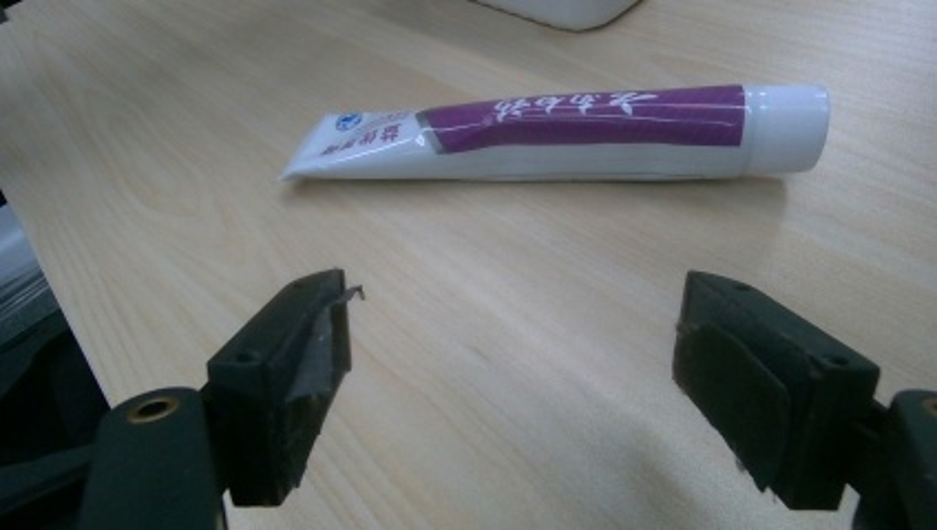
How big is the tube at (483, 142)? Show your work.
Real span ≈ 19.4 cm
Opposite edges: (298, 152), (827, 126)
Apparent span = √((827 - 298)² + (152 - 126)²) = 530 px
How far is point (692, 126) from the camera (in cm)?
15.2
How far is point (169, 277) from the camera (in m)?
0.197
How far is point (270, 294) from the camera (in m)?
0.183
